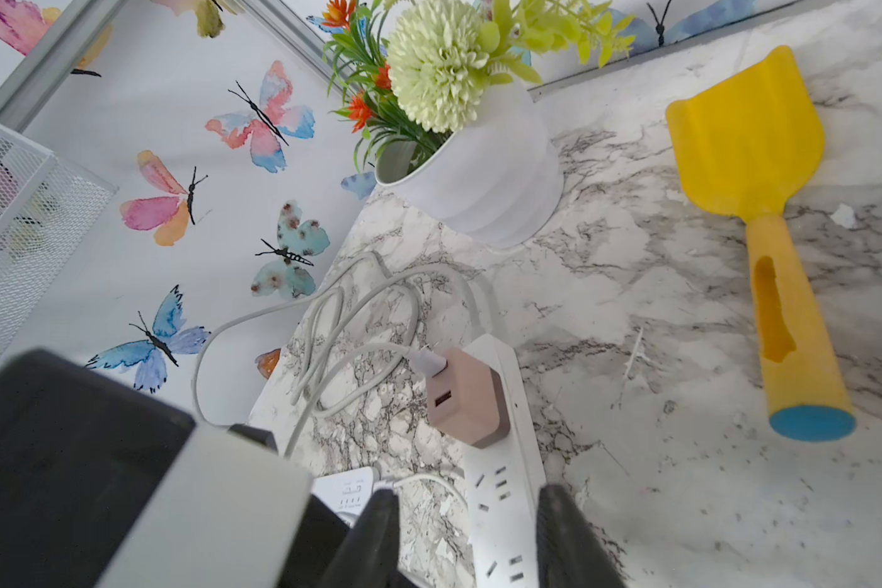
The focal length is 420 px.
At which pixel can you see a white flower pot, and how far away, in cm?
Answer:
(x=477, y=179), 29 centimeters
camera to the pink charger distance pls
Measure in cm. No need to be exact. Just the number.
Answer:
23
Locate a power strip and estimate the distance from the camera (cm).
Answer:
(x=502, y=486), 23 centimeters
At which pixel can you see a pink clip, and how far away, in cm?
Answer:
not in the image
